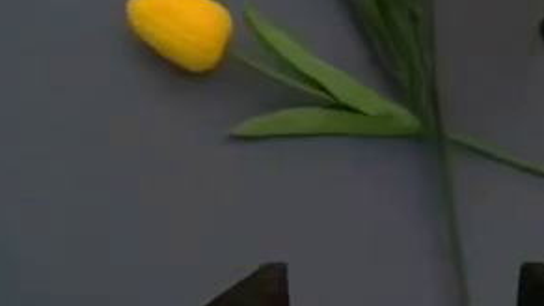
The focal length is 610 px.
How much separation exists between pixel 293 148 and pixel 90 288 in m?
0.111

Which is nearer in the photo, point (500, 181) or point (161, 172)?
point (161, 172)

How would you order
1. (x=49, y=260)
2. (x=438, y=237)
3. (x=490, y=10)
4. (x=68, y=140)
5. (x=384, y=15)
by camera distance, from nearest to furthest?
1. (x=49, y=260)
2. (x=68, y=140)
3. (x=438, y=237)
4. (x=384, y=15)
5. (x=490, y=10)

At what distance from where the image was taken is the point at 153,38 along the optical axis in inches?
10.93

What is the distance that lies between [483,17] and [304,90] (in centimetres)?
15.7

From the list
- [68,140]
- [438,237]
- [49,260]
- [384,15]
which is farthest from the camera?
[384,15]

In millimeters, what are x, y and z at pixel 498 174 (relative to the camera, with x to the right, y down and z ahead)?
(127, 12, 325)

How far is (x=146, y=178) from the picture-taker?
267 mm

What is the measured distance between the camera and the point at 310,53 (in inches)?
12.75

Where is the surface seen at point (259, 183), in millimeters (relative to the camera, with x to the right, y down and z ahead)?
(-5, 14, 282)

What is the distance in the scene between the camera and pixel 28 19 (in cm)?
28.6

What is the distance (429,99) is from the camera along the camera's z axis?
0.319 m

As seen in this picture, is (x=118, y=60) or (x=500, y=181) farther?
(x=500, y=181)

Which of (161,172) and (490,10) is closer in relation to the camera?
(161,172)

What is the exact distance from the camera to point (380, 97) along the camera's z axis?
305 millimetres

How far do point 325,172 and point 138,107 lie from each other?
0.091 metres

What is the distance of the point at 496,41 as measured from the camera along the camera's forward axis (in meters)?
0.372

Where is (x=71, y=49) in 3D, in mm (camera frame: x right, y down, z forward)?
(-88, -46, 285)

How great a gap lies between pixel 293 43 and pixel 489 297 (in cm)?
15.8

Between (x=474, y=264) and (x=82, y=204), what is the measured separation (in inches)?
7.33

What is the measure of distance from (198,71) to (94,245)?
97 mm

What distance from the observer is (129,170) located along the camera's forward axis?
267 mm

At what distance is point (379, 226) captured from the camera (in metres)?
0.289
